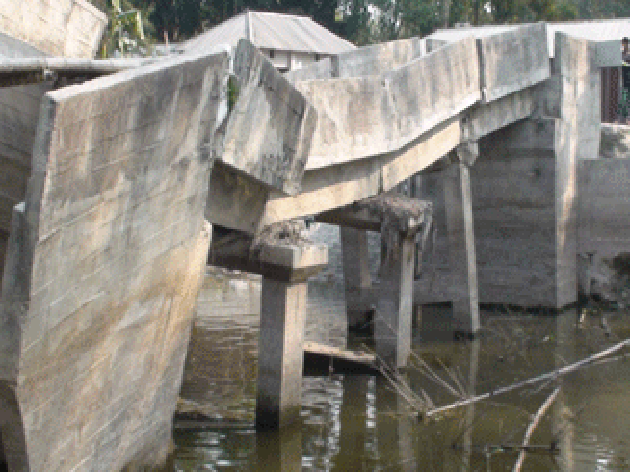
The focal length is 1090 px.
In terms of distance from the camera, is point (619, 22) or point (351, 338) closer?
point (351, 338)

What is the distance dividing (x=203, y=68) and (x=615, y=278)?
383 inches

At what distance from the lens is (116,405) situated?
6193mm

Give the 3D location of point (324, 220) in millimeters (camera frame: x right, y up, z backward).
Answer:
(97, 154, -10846)

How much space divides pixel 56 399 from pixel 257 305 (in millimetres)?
9661

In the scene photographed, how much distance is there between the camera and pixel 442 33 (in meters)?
26.5

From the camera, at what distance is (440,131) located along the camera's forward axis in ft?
36.8

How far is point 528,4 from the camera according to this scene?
117ft

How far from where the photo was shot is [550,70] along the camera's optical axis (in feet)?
44.8

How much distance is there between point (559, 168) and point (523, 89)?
1.26 m

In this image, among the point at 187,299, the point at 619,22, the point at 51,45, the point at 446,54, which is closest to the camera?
the point at 187,299

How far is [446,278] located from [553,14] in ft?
76.1

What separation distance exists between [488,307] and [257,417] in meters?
6.70

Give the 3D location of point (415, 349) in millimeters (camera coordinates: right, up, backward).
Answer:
(1124, -1274, -12186)

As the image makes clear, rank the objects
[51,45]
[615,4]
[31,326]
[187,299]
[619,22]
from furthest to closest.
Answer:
[615,4] > [619,22] > [51,45] > [187,299] > [31,326]

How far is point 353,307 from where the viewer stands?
13.2m

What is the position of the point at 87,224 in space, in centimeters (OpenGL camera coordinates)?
(-113, 6, -545)

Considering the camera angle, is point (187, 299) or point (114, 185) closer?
point (114, 185)

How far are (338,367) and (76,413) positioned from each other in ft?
17.3

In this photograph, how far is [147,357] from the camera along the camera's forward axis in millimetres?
6522

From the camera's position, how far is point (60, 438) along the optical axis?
18.3 feet

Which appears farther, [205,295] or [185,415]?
[205,295]

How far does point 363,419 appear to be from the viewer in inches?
358
